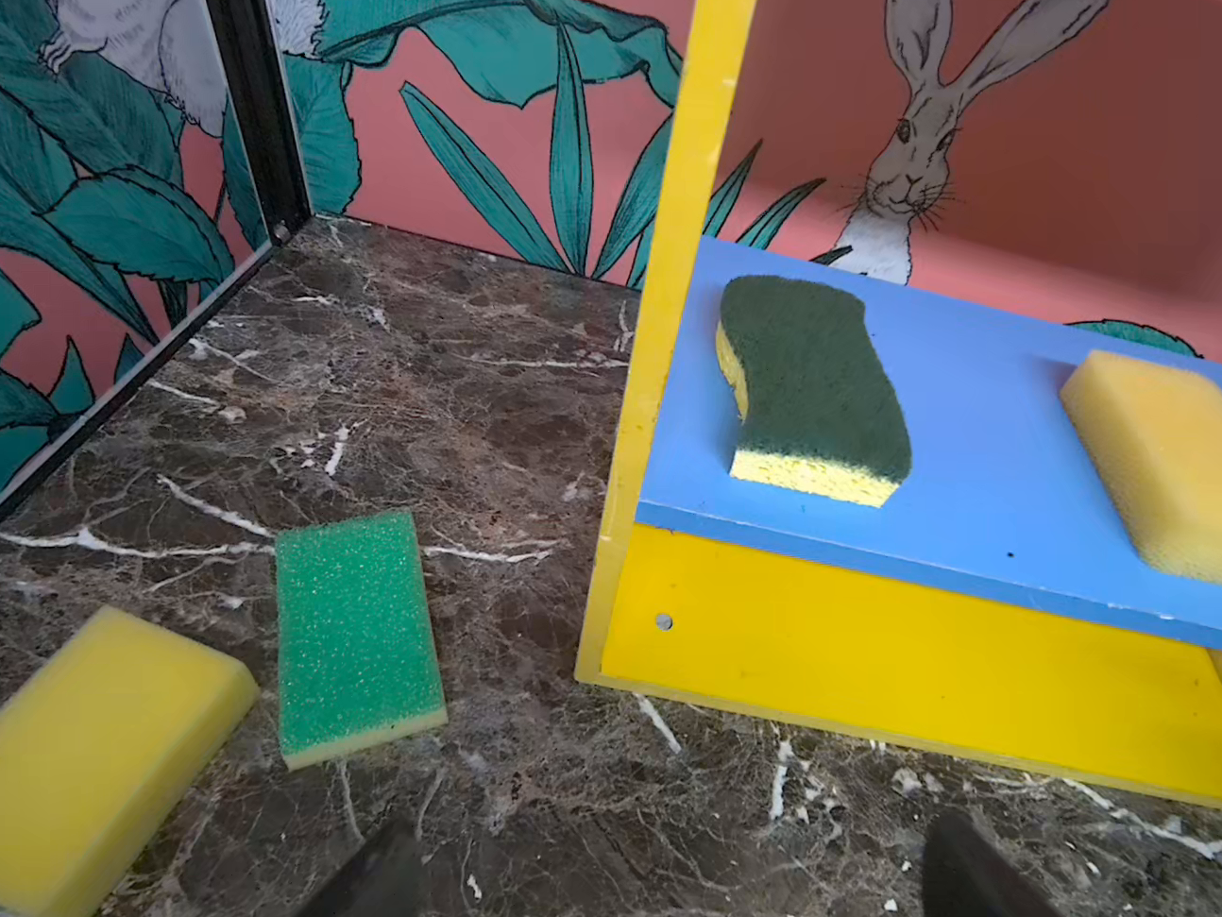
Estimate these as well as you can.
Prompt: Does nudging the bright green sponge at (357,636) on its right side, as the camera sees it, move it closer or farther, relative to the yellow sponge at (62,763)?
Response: closer

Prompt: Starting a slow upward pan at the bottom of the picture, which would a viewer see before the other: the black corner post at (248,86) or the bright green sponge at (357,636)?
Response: the bright green sponge

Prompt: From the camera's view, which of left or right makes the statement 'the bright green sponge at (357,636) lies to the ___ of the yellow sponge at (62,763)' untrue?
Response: left

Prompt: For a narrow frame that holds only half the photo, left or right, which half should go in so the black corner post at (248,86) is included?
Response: left

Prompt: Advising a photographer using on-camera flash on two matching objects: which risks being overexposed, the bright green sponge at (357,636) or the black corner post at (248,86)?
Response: the bright green sponge

